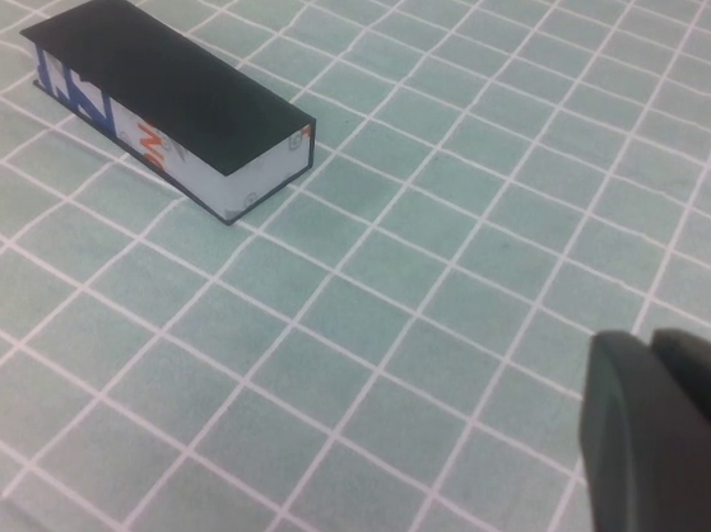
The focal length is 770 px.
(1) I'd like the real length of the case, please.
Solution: 17.3 centimetres.
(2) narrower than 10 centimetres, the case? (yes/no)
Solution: Yes.
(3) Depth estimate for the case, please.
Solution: 41.8 centimetres.
